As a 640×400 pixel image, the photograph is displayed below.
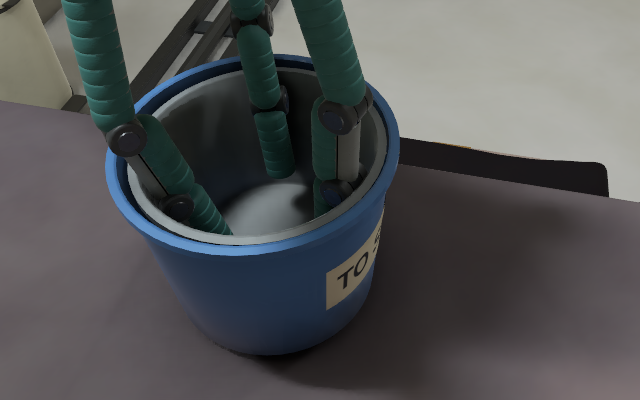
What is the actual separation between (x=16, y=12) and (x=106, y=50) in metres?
1.390

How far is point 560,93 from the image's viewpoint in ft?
5.259

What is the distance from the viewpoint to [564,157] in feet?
4.734

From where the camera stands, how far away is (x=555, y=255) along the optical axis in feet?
1.119

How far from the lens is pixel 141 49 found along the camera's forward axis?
1835 mm

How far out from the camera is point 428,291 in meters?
0.329

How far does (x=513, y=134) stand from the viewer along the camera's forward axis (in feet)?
4.938

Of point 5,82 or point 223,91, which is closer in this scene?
point 223,91

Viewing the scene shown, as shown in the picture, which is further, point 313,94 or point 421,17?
point 421,17

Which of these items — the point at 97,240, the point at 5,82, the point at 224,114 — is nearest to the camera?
the point at 224,114

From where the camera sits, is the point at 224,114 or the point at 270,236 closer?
the point at 270,236

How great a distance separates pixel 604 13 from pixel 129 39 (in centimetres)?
146.6

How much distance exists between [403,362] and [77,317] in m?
0.177

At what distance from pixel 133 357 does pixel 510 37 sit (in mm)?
1712

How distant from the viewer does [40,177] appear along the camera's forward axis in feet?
1.322

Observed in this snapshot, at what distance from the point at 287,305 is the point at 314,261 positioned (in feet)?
0.103

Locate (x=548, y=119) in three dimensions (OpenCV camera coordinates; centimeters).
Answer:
(58.2, -20.5, 153.6)

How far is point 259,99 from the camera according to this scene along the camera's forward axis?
0.963 feet

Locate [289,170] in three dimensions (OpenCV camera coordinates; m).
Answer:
(-0.016, -0.016, 0.320)

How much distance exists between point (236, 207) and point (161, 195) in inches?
3.63

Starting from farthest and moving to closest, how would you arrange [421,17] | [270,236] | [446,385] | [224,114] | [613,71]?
1. [421,17]
2. [613,71]
3. [224,114]
4. [446,385]
5. [270,236]

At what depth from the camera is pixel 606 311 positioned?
316mm

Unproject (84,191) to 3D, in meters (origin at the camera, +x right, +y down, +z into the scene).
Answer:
(-0.153, -0.006, 0.392)
